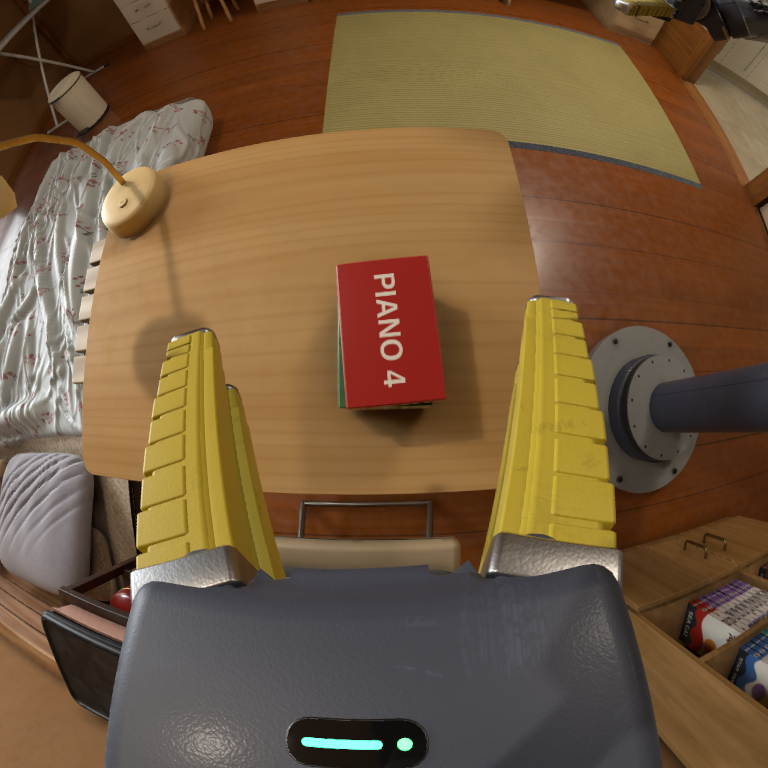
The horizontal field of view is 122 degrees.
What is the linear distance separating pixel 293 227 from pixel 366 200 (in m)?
0.080

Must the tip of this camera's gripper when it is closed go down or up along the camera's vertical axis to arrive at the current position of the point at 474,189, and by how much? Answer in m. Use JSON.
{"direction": "up", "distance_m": 0.192}

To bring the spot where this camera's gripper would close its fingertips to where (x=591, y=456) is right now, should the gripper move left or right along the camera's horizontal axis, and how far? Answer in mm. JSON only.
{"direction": "right", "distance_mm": 50}

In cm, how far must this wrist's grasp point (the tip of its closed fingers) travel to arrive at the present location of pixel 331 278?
20.9

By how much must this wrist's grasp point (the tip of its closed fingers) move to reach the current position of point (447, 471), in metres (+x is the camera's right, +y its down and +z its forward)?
(0.061, 0.090, 0.160)

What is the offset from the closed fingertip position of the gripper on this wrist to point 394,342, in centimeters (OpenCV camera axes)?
(1.3, -1.6, 10.5)

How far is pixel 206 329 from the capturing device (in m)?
0.132

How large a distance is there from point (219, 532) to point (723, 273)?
1.835m

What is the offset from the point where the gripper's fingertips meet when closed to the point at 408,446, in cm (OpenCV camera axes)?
(2.7, 6.8, 16.4)

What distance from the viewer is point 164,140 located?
37.25 inches

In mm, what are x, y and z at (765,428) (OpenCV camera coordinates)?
(779, 91, 434)

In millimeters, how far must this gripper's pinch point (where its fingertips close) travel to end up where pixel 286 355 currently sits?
198

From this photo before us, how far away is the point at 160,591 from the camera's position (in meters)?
0.049

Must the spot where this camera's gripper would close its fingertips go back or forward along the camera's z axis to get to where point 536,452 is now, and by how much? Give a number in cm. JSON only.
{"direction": "back", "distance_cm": 7.4}

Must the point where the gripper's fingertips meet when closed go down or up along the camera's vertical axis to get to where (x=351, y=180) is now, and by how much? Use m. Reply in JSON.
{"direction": "up", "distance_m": 0.204}

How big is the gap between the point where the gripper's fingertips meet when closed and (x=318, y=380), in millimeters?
182

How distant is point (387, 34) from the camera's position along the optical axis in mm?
1207

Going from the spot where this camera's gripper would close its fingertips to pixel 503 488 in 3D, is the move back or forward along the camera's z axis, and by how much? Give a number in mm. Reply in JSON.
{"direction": "back", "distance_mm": 70}

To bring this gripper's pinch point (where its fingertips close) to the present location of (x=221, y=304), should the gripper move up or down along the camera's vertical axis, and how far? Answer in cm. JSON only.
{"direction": "up", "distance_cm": 6.7}

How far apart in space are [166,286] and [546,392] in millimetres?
396
